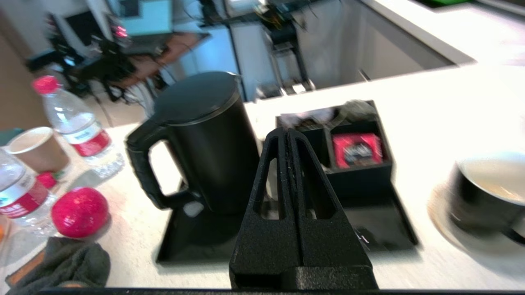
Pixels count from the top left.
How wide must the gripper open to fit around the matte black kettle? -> Approximately 16.0 cm
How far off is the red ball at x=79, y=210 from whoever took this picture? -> Approximately 40.9 cm
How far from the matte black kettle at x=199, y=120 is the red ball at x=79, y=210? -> Approximately 26.4 cm
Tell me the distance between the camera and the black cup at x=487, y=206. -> Approximately 30.6 cm
